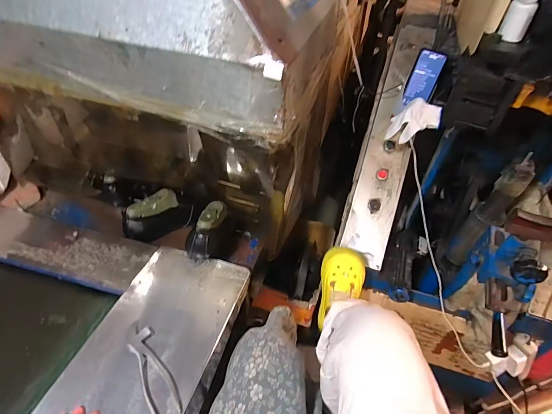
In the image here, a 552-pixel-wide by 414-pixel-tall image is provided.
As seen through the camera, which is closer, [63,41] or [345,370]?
[345,370]

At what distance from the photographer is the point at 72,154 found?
0.95 meters

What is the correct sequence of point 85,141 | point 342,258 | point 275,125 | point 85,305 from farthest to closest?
point 85,141
point 342,258
point 85,305
point 275,125

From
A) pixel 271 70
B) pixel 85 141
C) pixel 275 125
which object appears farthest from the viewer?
pixel 85 141

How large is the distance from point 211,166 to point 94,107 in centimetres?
27.1

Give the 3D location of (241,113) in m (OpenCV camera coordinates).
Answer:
(-0.065, -0.179, 0.662)

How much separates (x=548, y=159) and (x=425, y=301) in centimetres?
48.7

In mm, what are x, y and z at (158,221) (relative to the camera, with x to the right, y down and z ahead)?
(-305, 37, 922)

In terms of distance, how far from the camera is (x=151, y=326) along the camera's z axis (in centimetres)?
67.5

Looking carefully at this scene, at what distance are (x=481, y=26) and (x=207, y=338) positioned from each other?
87.6cm

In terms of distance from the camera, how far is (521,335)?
2.921 ft

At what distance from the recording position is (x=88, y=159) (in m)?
0.98

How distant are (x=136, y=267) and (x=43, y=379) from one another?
24.7 centimetres

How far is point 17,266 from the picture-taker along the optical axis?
2.574ft

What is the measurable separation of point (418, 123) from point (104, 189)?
33.56 inches

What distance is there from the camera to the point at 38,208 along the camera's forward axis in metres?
1.00

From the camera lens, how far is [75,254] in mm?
811

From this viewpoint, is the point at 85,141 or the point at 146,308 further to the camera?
the point at 85,141

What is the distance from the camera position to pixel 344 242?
0.97 m

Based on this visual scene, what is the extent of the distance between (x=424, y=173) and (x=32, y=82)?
96.8 centimetres

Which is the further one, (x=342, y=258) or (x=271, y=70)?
(x=342, y=258)

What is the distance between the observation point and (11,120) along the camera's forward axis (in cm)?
87.5

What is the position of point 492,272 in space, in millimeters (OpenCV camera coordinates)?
(437, 132, 661)
